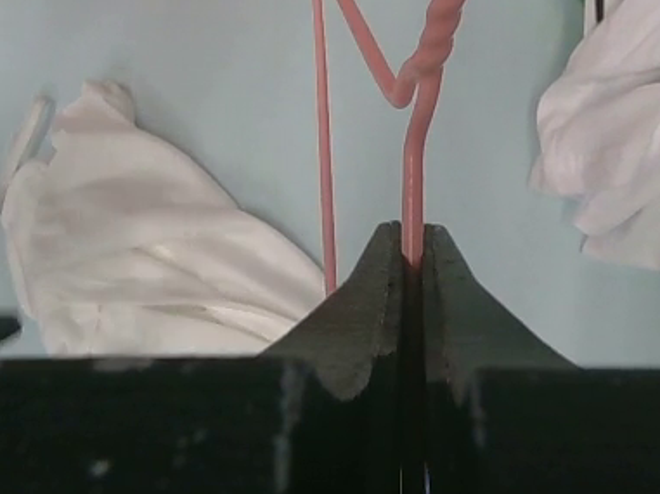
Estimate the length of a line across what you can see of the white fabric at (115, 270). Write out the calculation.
True size ≈ 15.8 cm
Edge pixels: (47, 346), (204, 173)
Apparent size = √((204 - 47)² + (346 - 173)²) = 234 px
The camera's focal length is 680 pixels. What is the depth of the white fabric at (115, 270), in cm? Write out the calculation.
Distance from the camera = focal length × true size / apparent size = 680 × 15.8 / 234 = 45.9 cm
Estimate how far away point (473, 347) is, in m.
0.081
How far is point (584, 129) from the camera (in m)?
0.374
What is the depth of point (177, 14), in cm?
52.1
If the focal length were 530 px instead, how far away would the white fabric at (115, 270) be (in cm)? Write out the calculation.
Distance from the camera = focal length × true size / apparent size = 530 × 15.8 / 234 = 35.8 cm
